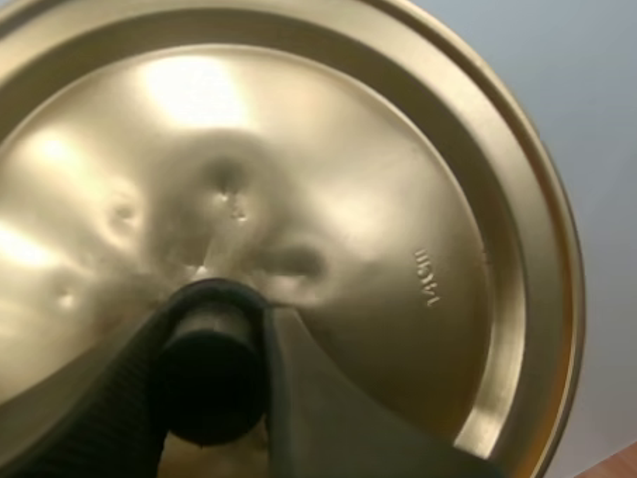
The depth at point (558, 10) is 16.2 inches.
The image puts the gold lid located at (383, 194) at a depth of 6.6 inches.
Going straight from the gold lid located at (383, 194) to point (584, 165) covers 14.7 inches.
Between point (266, 65) and point (558, 10), the distance is 13.4 inches.
